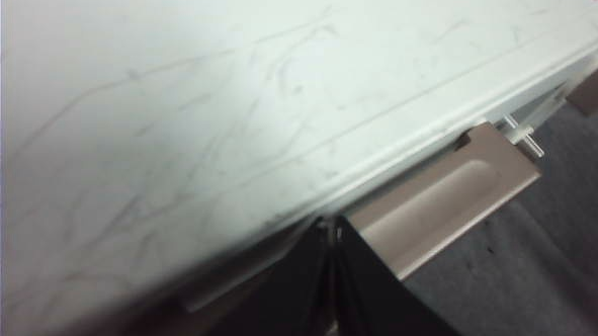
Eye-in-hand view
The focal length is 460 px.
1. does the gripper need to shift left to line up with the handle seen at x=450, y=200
no
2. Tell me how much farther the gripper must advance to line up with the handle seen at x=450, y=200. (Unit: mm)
I'd say 10 mm.
